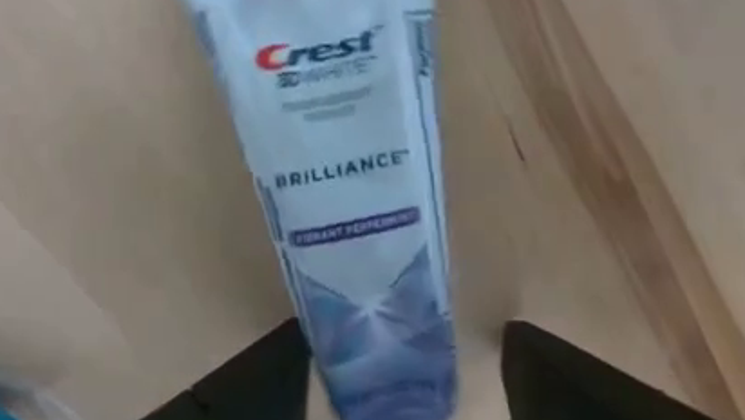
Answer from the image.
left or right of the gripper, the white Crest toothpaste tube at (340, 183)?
Left.
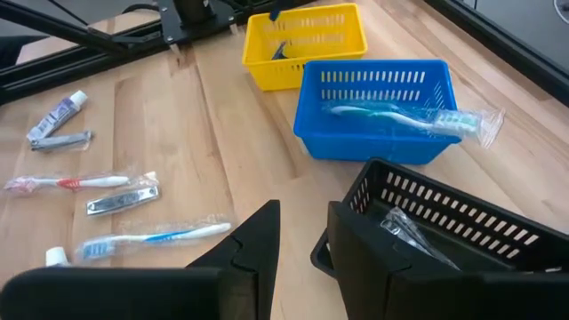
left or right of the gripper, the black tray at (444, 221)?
Right.
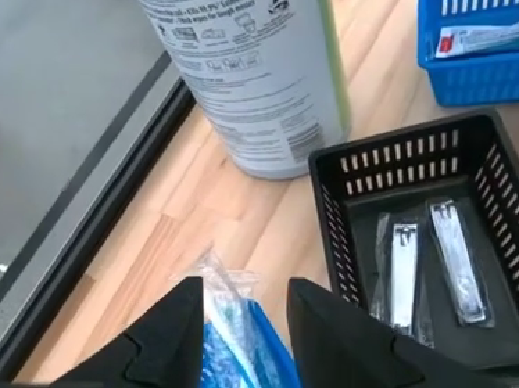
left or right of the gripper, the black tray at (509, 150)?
Right.
